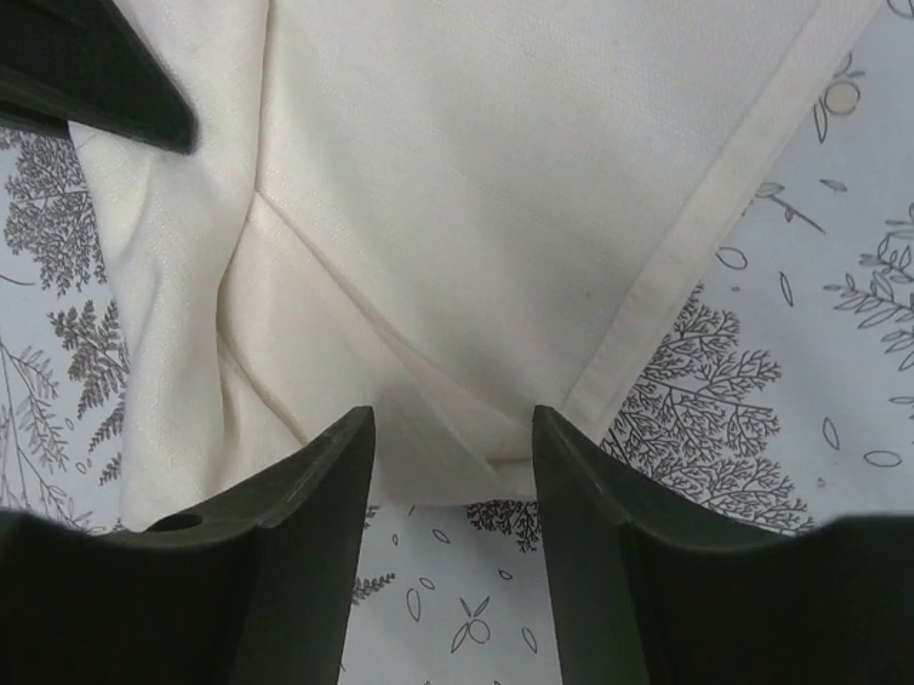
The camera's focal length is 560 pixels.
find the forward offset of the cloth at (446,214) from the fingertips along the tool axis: 2.0 inches
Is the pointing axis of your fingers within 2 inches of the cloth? yes
